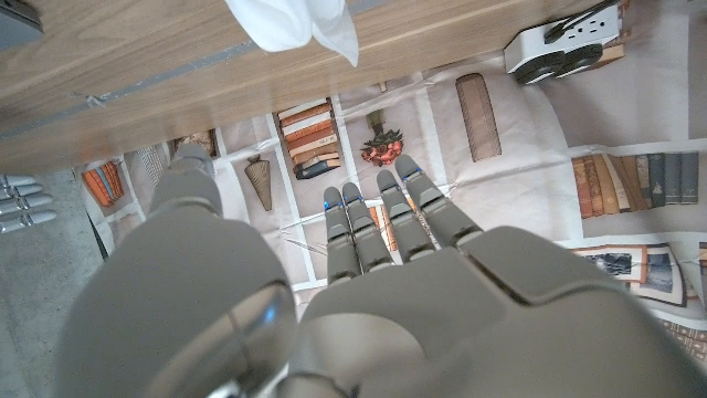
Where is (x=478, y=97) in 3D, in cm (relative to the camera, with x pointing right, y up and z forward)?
(25.9, 19.6, 48.6)

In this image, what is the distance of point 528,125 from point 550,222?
0.564 ft

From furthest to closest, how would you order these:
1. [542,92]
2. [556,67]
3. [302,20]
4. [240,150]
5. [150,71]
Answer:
1. [240,150]
2. [542,92]
3. [556,67]
4. [150,71]
5. [302,20]

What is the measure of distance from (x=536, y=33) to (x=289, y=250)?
2.096ft

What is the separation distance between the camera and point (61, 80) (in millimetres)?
312

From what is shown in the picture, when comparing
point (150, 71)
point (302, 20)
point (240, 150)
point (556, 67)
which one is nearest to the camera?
point (302, 20)

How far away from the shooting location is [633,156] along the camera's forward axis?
441 mm

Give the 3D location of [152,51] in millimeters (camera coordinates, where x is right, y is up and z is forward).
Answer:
(-230, 167, 290)

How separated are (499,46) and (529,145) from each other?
0.183 metres

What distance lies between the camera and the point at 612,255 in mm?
430

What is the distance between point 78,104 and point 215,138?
0.887 ft

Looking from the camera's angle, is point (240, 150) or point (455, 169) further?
point (240, 150)

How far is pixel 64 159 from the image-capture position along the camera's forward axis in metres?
0.665

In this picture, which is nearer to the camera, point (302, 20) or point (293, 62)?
point (302, 20)

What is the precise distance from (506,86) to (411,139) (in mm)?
198

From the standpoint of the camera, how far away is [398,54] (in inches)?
16.63

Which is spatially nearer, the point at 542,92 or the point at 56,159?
the point at 542,92

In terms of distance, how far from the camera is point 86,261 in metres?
0.812

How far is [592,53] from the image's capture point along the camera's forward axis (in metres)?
0.410

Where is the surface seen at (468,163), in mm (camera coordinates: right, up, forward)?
(243, 79, 493)

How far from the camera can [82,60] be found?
0.928 ft

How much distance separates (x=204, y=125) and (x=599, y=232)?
840mm

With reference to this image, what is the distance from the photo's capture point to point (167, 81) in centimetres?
36.3
